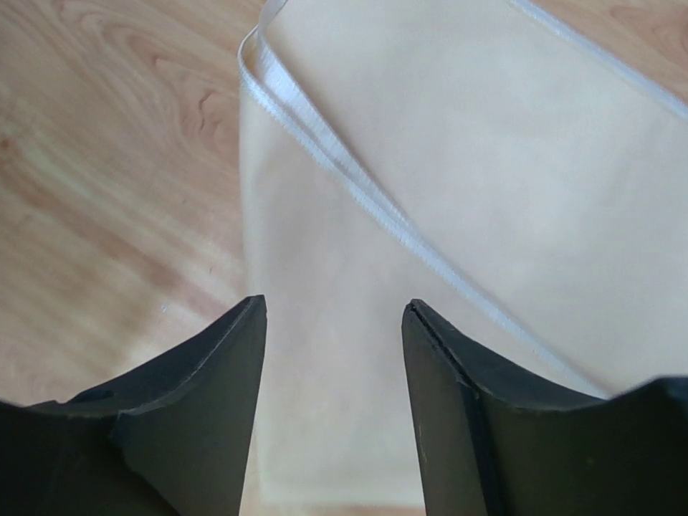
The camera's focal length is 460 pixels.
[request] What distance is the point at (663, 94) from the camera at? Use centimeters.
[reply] 25.7
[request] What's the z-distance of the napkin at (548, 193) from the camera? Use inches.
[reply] 10.3
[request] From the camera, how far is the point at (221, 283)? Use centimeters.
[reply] 27.1
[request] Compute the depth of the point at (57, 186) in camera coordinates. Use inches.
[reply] 11.0
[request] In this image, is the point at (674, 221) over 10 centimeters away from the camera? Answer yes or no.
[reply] yes
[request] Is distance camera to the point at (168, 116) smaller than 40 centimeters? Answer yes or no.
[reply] yes
